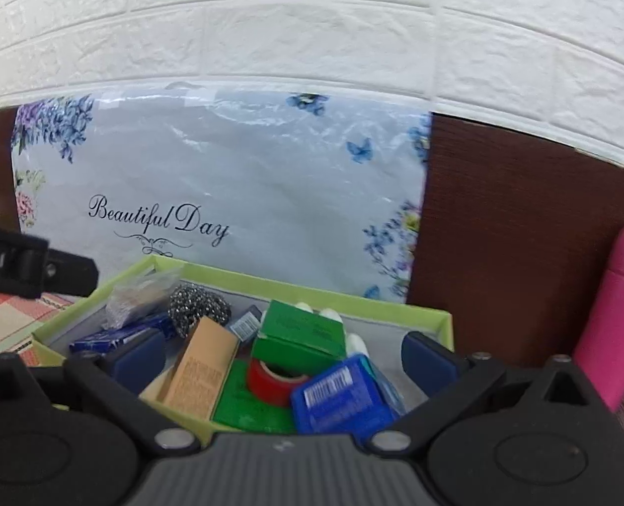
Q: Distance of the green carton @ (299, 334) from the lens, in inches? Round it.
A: The depth is 10 in.
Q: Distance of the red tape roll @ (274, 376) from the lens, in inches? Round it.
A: The depth is 9 in.
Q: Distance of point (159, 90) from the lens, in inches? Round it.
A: The depth is 12 in.
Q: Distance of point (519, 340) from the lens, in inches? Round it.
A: The depth is 11 in.
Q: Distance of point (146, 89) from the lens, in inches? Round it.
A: The depth is 12 in.
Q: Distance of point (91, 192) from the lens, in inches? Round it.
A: The depth is 13 in.
